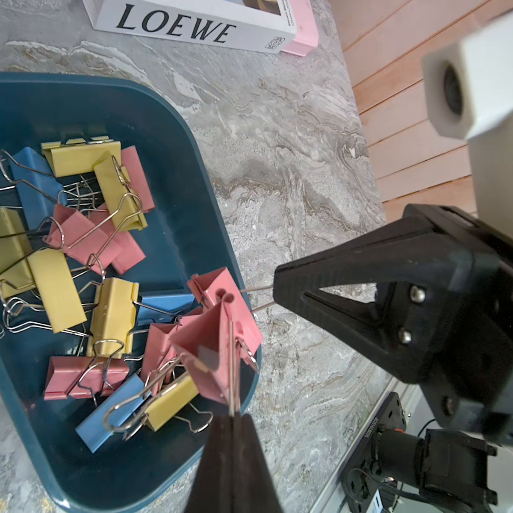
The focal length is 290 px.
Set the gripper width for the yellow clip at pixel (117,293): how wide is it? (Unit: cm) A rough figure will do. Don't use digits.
Three centimetres.
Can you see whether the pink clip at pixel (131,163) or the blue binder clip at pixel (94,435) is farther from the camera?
The pink clip.
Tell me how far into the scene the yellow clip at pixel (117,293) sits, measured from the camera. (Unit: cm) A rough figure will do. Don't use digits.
Twenty-one centimetres.
